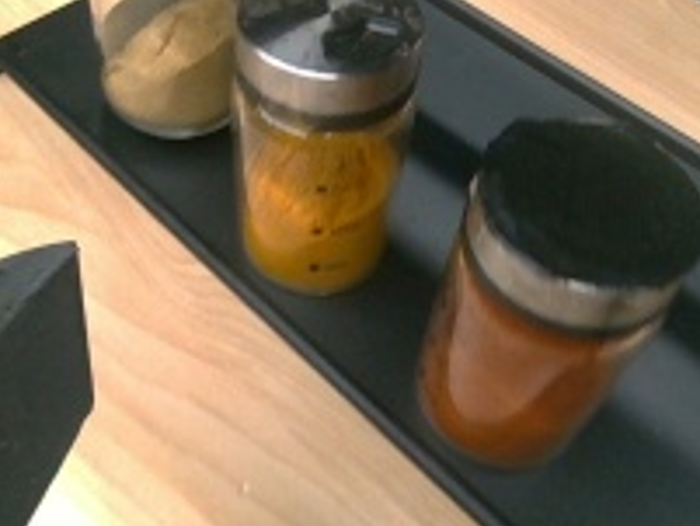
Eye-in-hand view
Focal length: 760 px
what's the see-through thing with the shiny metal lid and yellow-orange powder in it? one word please jar
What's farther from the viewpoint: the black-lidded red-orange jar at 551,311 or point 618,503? Point 618,503
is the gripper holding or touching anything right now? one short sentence it doesn't look like the gripper is holding or touching anything.
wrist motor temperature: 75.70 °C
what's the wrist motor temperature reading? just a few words 75.70 °C
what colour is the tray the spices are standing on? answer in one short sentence the tray is black.
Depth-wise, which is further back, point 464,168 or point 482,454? Point 464,168
